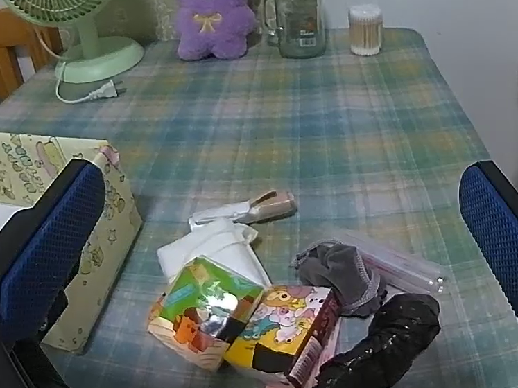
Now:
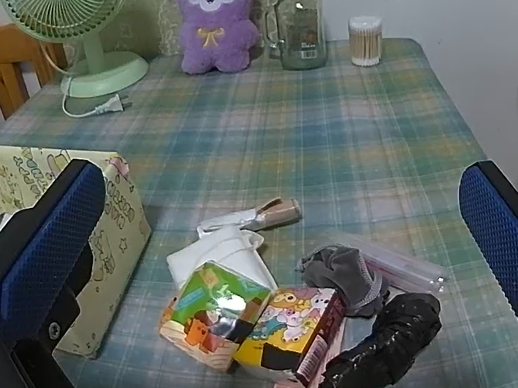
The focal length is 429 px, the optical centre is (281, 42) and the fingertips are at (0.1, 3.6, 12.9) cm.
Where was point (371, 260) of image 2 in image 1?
[368, 257]
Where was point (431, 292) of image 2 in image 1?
[430, 292]
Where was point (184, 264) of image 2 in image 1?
[174, 258]
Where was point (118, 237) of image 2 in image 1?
[107, 228]
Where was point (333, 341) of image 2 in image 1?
[328, 342]
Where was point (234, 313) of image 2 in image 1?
[225, 311]
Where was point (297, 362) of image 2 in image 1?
[289, 364]
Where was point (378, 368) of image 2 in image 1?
[374, 372]
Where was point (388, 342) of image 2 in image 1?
[385, 346]
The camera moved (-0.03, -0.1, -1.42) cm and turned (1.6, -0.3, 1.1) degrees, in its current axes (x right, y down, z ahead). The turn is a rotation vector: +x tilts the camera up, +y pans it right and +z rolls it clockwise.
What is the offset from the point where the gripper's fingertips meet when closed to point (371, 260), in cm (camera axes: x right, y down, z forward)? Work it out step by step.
Same point in image 1: (368, 257)
Lens distortion: too large to triangulate
Depth by eye ≈ 29.0 cm
Right of the camera ≈ 6.8 cm
Down from the camera ≈ 16.5 cm
From the fingertips = (right, down, depth) − fingertips = (6.8, 16.5, 29.0) − (0.1, 3.6, 12.9) = (6.7, 12.9, 16.1) cm
Between the fingers? no
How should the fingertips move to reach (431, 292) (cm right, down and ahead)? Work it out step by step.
Same point in image 1: (430, 292)
Lens distortion: too large to triangulate
Depth by eye ≈ 26.2 cm
Right of the camera ≈ 11.0 cm
Down from the camera ≈ 18.3 cm
From the fingertips = (right, down, depth) − fingertips = (11.0, 18.3, 26.2) − (0.1, 3.6, 12.9) = (10.9, 14.7, 13.3) cm
Between the fingers? no
